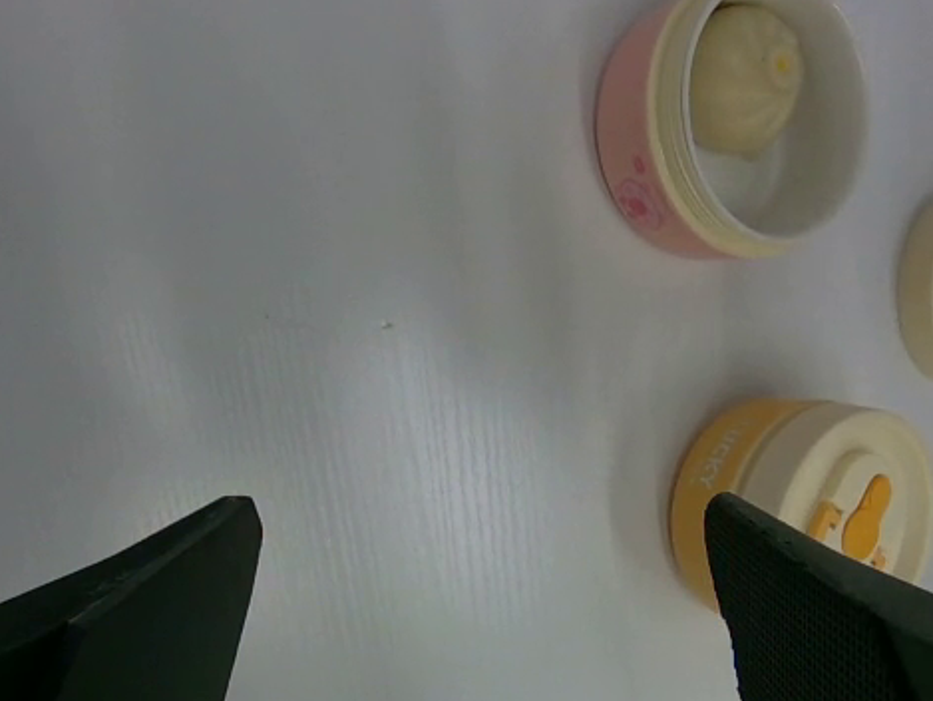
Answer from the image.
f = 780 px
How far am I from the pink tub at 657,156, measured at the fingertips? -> Around 0.209 meters, I'd say.
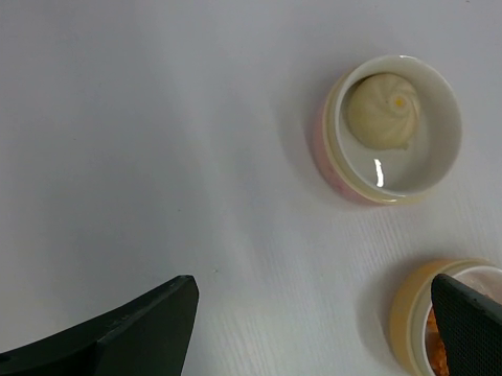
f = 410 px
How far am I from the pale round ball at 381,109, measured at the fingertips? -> Around 0.202 meters, I'd say.
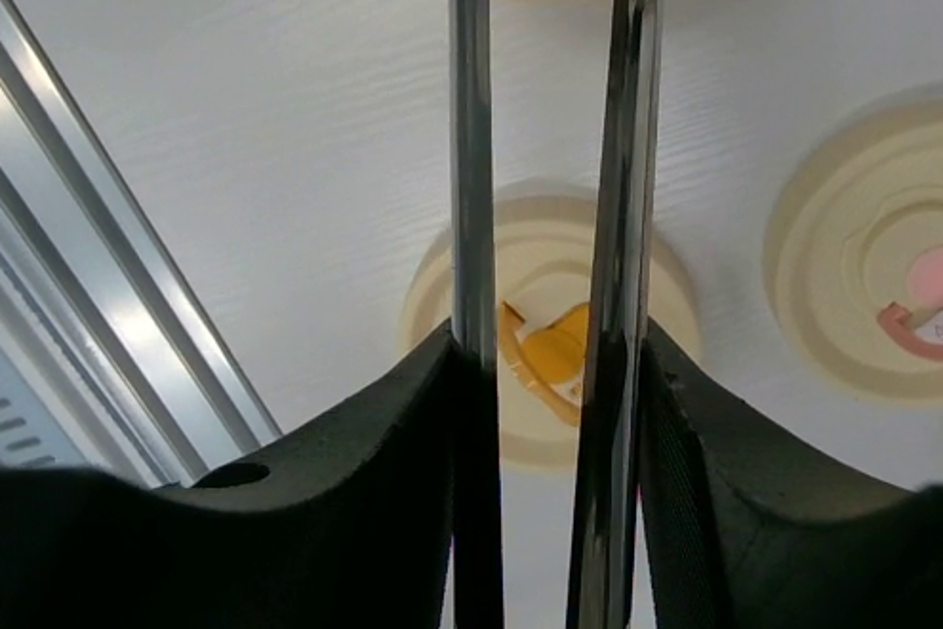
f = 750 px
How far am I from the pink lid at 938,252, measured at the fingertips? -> Around 0.172 meters, I'd say.
